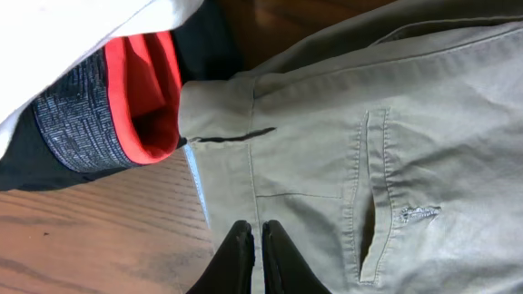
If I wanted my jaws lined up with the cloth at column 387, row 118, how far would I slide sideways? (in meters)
Best guess: 0.095 meters to the right.
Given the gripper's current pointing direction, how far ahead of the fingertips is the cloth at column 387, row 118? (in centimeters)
The cloth at column 387, row 118 is 12.6 centimeters ahead.
